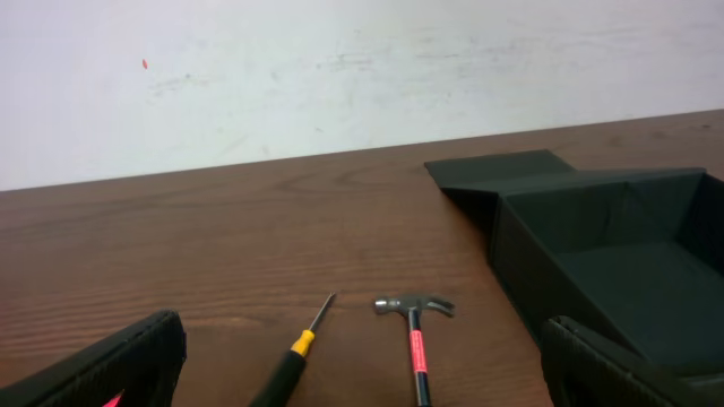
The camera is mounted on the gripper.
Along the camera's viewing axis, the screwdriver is 0.255 m out.
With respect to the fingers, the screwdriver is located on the left.
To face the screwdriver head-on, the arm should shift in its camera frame down.
